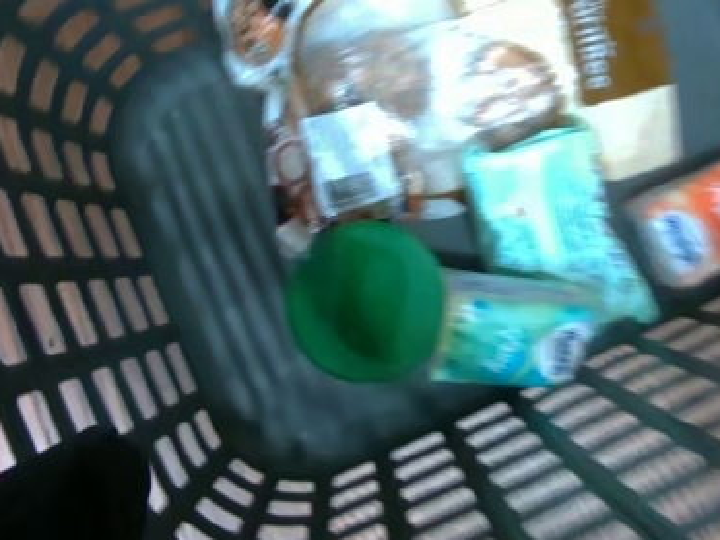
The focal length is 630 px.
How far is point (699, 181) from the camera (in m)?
0.34
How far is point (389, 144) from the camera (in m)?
0.32
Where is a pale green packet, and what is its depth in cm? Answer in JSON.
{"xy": [536, 183], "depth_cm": 32.3}
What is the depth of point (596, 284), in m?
0.33
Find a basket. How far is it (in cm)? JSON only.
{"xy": [49, 270], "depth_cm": 23.0}
